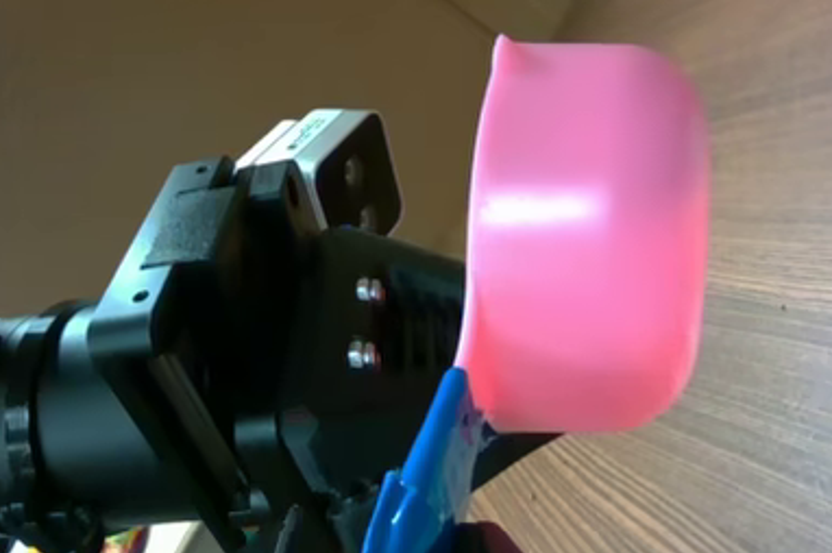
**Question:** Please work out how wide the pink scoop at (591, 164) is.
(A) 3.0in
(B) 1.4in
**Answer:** B

